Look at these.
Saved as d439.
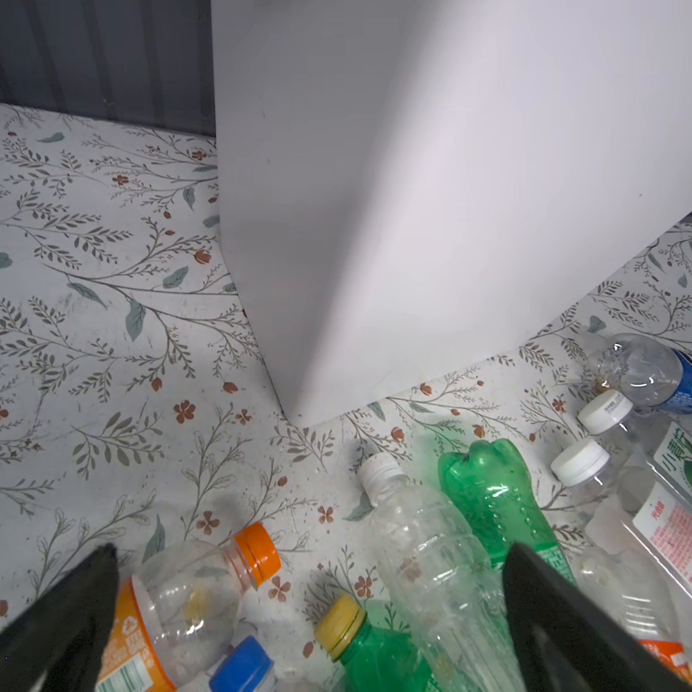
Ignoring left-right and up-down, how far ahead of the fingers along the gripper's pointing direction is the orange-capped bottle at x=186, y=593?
The gripper's remaining advance to be level with the orange-capped bottle at x=186, y=593 is 6.6 cm.

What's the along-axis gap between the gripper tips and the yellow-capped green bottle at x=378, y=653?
In the pointing direction, the distance still to close between the jaws and the yellow-capped green bottle at x=378, y=653 is 6.7 cm.

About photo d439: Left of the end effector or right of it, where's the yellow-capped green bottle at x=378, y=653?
Aligning the TCP with the yellow-capped green bottle at x=378, y=653 requires a shift to the right.

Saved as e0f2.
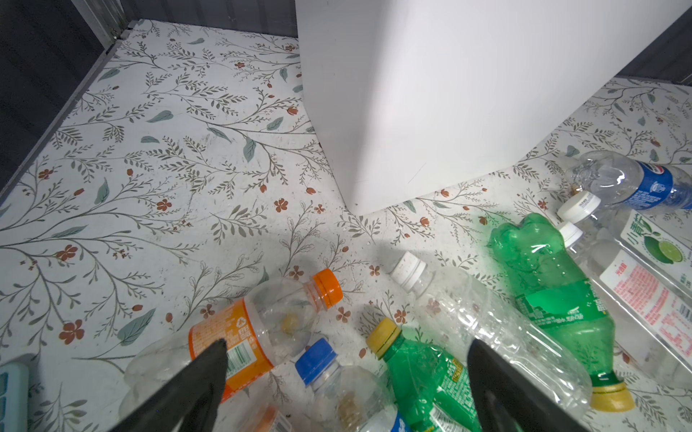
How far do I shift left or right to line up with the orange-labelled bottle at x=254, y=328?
Lining my fingers up with the orange-labelled bottle at x=254, y=328 takes a sideways move of 6.4 cm left.

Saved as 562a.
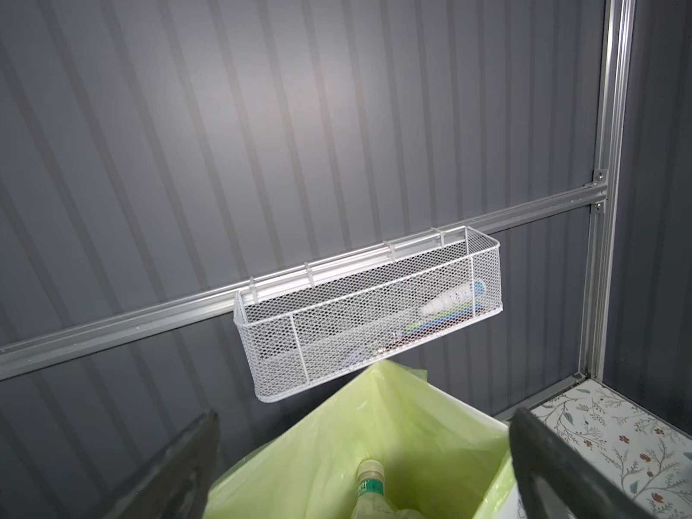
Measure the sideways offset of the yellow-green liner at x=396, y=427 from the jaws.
The off-center distance of the yellow-green liner at x=396, y=427 from the gripper centerline is 5.7 cm right.

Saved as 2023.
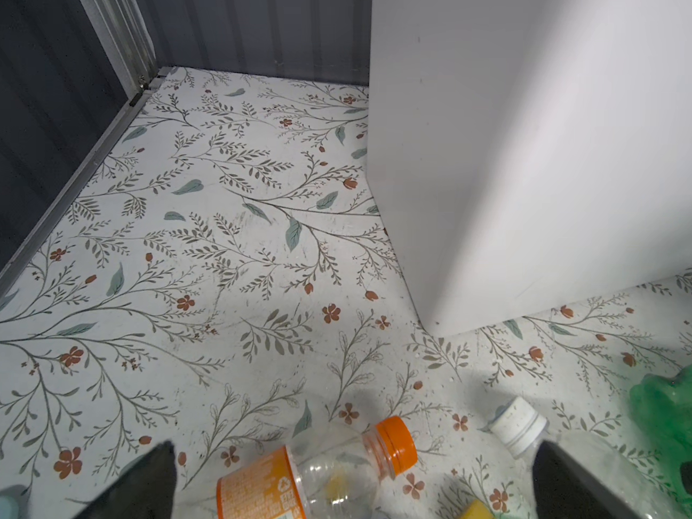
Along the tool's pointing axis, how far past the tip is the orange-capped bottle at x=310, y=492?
The gripper's remaining advance to be level with the orange-capped bottle at x=310, y=492 is 5.9 cm.

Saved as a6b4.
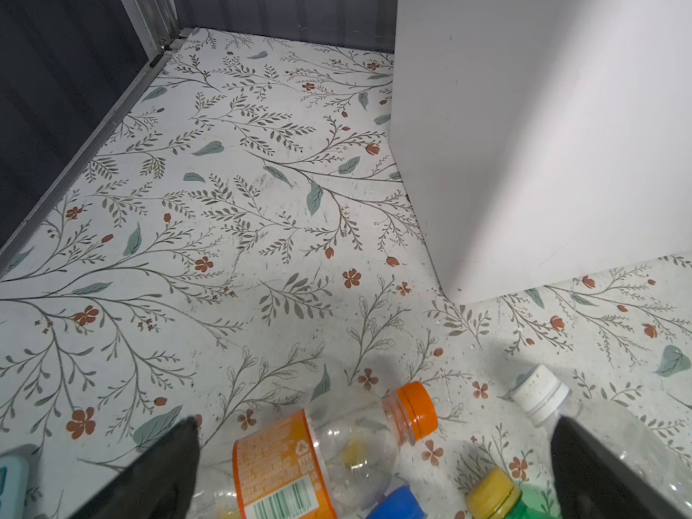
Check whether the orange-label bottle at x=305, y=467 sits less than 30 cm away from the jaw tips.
Yes

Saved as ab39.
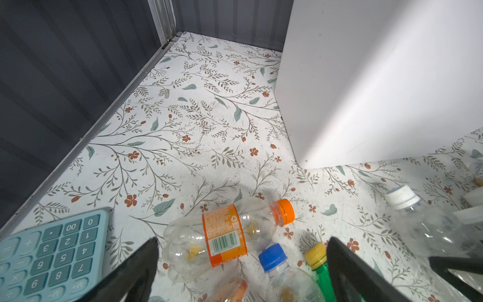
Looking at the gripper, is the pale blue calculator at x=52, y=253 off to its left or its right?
Relative to my fingers, the pale blue calculator at x=52, y=253 is on my left.

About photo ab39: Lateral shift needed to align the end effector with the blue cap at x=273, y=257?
Taken left-right from the claw, the blue cap at x=273, y=257 is located 3.8 cm right.

